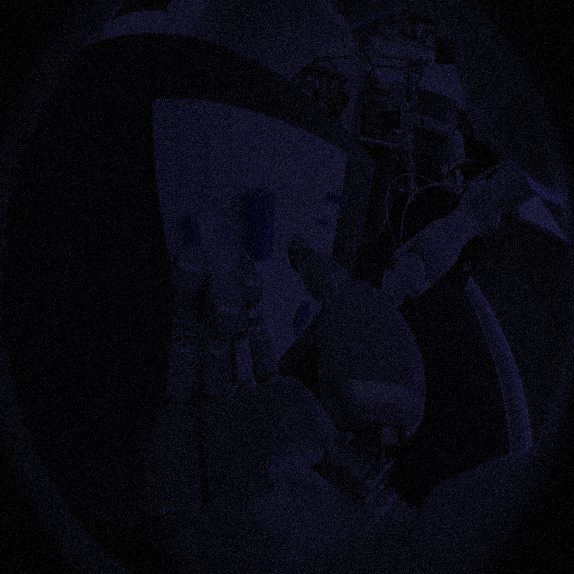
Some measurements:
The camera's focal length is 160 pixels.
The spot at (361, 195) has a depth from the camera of 52.6 cm.
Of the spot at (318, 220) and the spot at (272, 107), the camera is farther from the spot at (318, 220).
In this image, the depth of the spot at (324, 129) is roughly 22.8 cm.
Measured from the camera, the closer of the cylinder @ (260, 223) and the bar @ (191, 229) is the bar.
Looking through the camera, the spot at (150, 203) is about 9.6 cm away.
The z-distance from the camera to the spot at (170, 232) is 11.4 cm.
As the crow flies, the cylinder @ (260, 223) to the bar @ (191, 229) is 6.9 cm.
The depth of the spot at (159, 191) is 9.6 cm.
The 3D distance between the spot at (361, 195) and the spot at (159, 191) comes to 62.3 cm.
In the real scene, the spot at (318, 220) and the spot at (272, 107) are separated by 18.2 cm, point to point.
